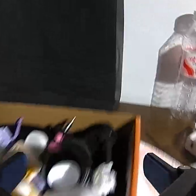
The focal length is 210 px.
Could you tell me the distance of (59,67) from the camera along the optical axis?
0.367m

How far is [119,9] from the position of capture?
0.307 meters

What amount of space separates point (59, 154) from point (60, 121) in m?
0.053

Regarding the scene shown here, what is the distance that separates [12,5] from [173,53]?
32.1 centimetres

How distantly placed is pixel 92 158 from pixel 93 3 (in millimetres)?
215

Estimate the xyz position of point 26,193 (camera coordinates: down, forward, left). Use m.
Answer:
(0.097, 0.194, 0.072)

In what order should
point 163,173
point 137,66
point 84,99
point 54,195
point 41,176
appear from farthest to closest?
point 137,66
point 84,99
point 41,176
point 54,195
point 163,173

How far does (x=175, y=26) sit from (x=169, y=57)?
0.067 metres

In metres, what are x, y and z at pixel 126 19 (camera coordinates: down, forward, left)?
(-0.154, 0.400, -0.057)

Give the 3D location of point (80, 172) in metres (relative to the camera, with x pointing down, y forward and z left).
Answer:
(0.088, 0.244, 0.020)

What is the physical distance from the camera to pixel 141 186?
0.862ft

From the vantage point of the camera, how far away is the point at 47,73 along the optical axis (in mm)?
378

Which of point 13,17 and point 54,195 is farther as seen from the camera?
point 13,17

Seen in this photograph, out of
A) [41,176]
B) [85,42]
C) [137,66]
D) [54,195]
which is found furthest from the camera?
[137,66]

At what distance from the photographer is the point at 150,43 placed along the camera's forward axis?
41.6 centimetres

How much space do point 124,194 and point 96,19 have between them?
9.46 inches

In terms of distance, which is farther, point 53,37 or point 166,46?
point 166,46

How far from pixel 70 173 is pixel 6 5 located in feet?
0.983

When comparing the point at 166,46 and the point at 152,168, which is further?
the point at 166,46

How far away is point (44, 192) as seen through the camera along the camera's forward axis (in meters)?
0.222

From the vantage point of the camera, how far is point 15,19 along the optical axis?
1.122ft

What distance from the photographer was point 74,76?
365 mm

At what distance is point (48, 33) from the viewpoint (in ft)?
1.119
